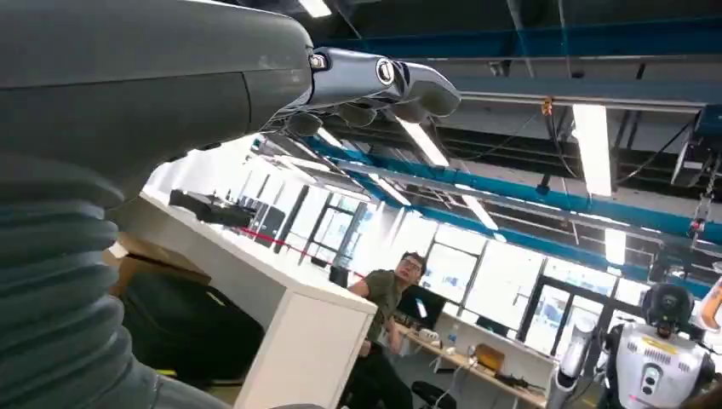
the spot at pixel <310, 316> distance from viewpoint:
21.4 inches
